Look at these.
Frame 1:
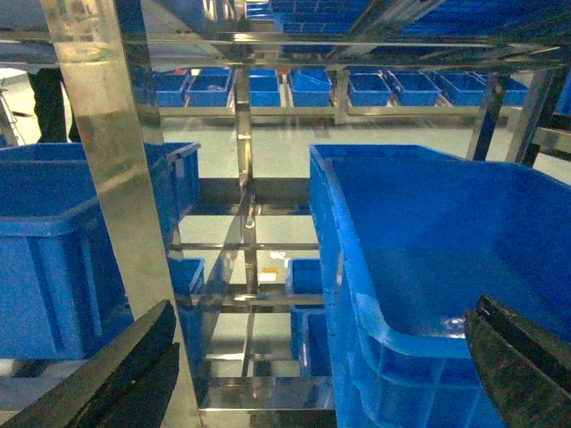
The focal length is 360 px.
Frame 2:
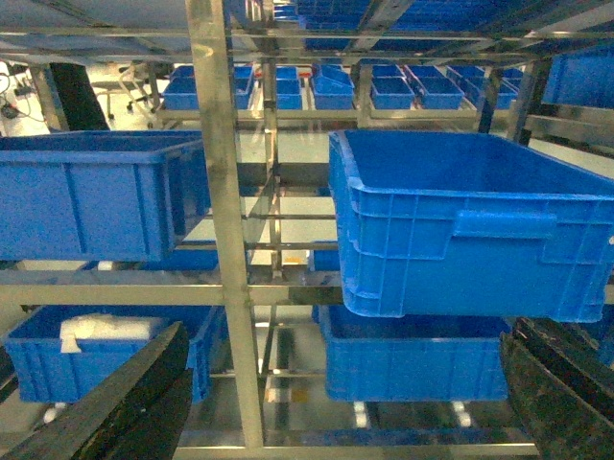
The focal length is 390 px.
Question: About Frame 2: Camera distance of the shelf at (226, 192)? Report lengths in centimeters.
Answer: The camera is 49.5 cm from the shelf at (226, 192).

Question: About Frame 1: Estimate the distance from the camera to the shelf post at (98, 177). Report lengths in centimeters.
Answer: Roughly 22.9 cm from the viewpoint.

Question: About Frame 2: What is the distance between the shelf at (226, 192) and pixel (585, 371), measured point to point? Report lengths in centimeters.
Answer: The distance is about 45.8 cm.

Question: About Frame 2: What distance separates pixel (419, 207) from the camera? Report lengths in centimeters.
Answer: 40.1 cm.

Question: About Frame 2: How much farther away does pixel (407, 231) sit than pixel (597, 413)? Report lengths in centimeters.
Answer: By about 34.0 cm.

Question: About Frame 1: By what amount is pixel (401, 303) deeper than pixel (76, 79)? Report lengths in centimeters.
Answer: 31.7 cm.

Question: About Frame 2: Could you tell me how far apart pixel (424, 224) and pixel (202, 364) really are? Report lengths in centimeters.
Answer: Roughly 64.6 cm.

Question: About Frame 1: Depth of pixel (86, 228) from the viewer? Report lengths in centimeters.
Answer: Around 38.2 cm.

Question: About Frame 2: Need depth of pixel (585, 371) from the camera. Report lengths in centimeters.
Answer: Roughly 7.6 cm from the viewpoint.

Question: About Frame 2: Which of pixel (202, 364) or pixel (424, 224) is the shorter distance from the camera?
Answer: Pixel (424, 224) is closest.

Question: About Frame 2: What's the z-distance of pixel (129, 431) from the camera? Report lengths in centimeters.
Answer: That's 7.3 cm.

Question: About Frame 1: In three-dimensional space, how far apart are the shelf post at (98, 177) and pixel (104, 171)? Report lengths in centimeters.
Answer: Close to 0.7 cm.

